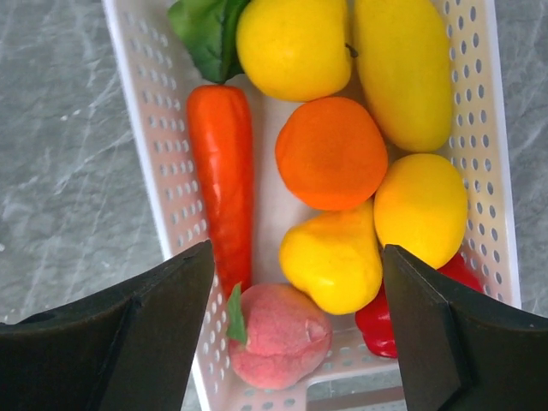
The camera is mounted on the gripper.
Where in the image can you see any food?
333,154
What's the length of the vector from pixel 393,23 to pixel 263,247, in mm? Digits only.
189
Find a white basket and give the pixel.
139,128
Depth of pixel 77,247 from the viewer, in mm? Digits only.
322
